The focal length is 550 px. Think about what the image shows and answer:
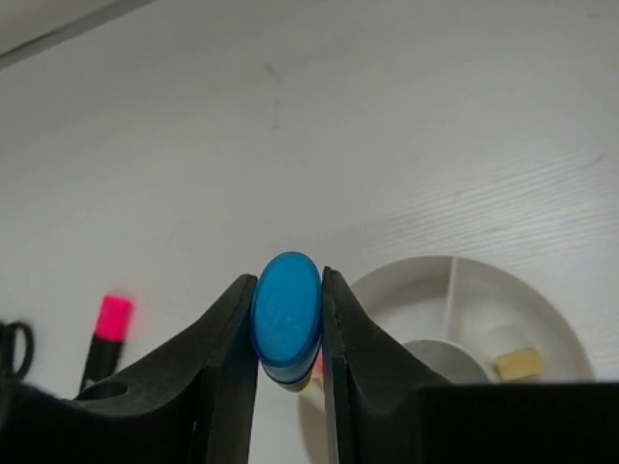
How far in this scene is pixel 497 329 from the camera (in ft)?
1.106

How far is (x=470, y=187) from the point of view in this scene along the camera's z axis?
0.380 metres

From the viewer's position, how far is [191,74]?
1.584 feet

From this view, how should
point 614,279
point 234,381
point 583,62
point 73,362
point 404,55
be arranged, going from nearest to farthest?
point 234,381, point 614,279, point 583,62, point 404,55, point 73,362

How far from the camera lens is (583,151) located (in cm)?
36.0

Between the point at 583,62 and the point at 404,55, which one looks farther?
the point at 404,55

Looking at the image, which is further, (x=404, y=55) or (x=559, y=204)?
(x=404, y=55)

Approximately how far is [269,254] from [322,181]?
0.068 meters

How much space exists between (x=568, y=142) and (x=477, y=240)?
8.9cm

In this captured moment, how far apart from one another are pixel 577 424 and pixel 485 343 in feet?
1.067

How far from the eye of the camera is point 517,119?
0.378 m

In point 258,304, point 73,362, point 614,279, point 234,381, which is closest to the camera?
point 234,381

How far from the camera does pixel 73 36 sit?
1.802 feet

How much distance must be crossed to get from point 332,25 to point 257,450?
414 millimetres

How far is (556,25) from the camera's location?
0.382 meters

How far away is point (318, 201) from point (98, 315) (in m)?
0.212

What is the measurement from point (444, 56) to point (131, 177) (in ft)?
0.919

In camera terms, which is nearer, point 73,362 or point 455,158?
point 455,158

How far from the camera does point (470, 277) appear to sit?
29.5 cm

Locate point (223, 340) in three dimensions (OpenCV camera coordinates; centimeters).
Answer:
(-1.5, 1.9, 9.6)

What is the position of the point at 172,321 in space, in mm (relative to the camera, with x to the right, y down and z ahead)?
(-109, 70, 439)

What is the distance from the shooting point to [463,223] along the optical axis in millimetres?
377

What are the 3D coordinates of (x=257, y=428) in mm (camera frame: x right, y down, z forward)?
(-8, 29, 82)
